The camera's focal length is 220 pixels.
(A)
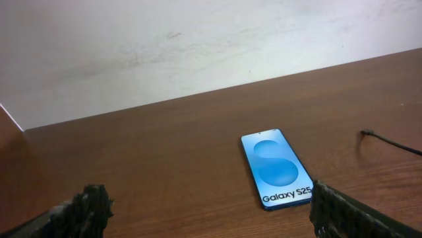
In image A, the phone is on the right.
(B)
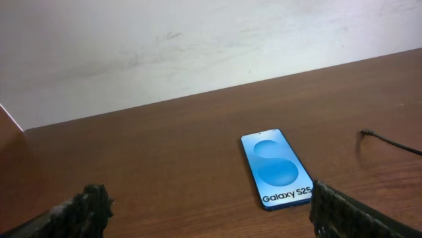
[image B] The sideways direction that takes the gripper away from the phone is left.
